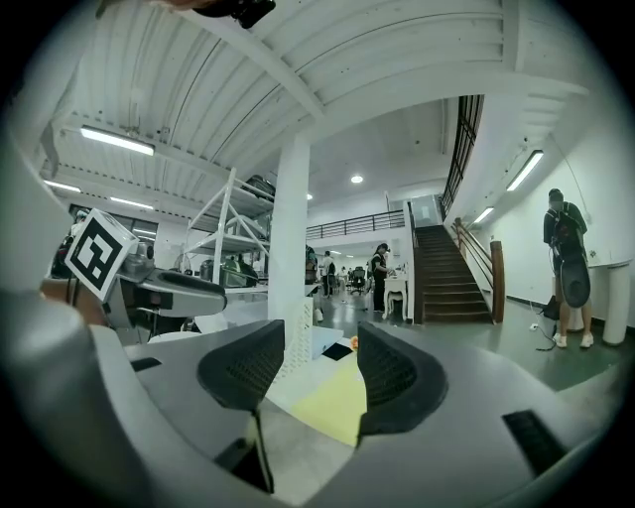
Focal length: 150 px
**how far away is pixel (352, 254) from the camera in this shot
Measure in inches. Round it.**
Around 298 in

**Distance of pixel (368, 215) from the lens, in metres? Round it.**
Around 7.03 m

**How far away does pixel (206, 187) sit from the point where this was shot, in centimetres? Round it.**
Around 270 cm

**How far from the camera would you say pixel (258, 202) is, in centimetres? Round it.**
Around 141 cm

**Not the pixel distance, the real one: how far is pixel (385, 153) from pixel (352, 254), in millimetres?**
Around 4883 mm

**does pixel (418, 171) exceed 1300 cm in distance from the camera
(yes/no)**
No

